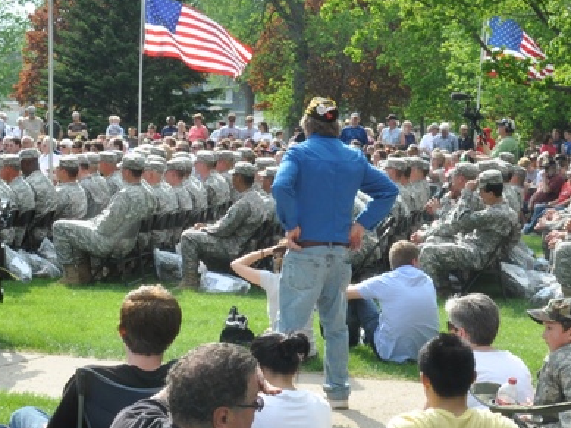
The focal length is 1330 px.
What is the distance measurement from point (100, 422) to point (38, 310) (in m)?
8.26

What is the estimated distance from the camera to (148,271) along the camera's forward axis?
679 inches

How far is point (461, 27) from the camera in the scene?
105 ft

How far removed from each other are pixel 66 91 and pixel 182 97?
3.66m

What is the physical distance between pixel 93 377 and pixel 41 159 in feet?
57.7

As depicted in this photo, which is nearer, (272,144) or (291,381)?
(291,381)

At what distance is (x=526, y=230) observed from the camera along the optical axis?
78.3 ft

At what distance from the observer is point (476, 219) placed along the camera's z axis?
15.5 meters

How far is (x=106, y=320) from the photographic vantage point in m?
13.5

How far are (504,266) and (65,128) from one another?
85.9 feet

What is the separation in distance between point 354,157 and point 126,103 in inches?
1234

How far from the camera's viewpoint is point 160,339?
6266 mm

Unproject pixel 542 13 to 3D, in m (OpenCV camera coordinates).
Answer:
(5.56, -4.36, 30.42)

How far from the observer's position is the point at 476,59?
3595 cm

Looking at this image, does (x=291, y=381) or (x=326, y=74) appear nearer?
(x=291, y=381)

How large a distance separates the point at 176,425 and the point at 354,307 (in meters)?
7.99

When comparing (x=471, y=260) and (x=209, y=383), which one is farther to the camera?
(x=471, y=260)

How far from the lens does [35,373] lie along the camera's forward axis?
1093 centimetres

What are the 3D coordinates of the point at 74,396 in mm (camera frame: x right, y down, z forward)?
(-959, 832, 5982)

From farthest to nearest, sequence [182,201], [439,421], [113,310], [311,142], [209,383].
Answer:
[182,201] → [113,310] → [311,142] → [439,421] → [209,383]

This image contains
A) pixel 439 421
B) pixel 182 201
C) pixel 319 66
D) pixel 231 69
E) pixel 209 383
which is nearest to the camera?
pixel 209 383

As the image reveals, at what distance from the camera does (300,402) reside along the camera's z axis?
6.39 metres

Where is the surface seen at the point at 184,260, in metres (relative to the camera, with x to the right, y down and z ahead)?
(-1.24, 0.56, 16.33)
